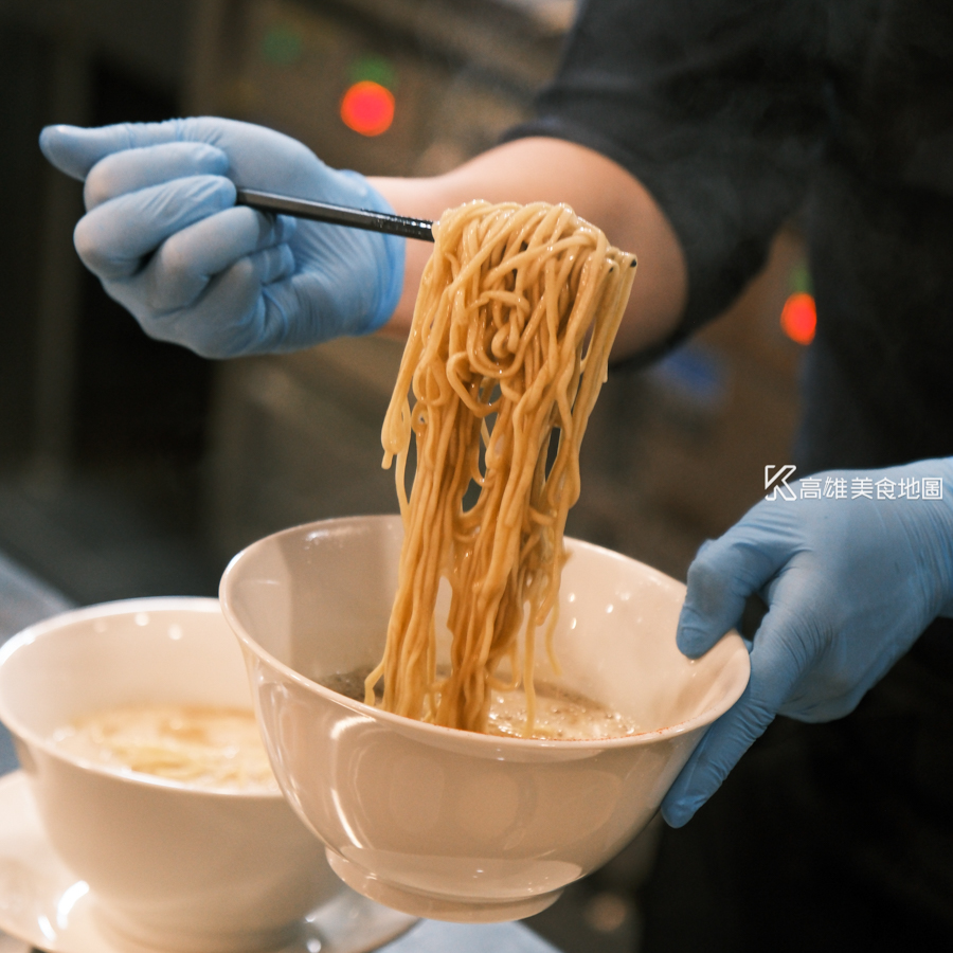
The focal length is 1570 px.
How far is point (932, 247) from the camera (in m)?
0.813
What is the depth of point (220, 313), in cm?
71.1
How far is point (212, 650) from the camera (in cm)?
71.1
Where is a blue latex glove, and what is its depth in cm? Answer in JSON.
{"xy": [221, 243], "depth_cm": 67.6}
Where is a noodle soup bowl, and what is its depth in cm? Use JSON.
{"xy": [466, 779], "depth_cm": 49.7}
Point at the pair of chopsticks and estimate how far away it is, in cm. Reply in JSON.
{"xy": [337, 214], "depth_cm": 61.7}
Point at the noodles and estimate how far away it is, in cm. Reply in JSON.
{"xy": [497, 444], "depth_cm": 60.2}
